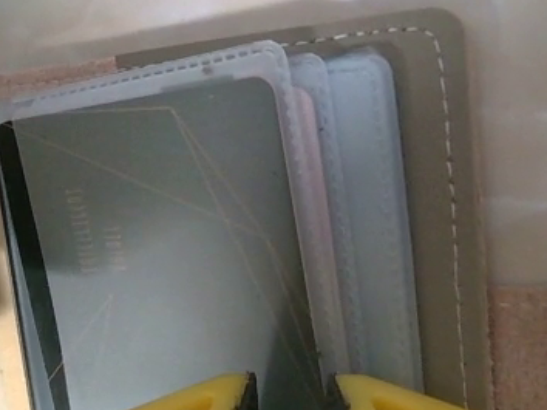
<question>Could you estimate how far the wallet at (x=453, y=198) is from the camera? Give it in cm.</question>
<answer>around 9.0 centimetres</answer>
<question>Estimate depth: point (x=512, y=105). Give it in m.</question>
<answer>around 0.084 metres</answer>
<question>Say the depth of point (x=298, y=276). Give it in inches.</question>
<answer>around 3.7 inches</answer>
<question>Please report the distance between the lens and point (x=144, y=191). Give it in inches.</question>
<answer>around 4.0 inches</answer>
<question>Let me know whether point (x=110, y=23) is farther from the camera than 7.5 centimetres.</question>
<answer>yes</answer>
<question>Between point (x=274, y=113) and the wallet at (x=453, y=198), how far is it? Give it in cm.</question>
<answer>around 3.0 centimetres</answer>
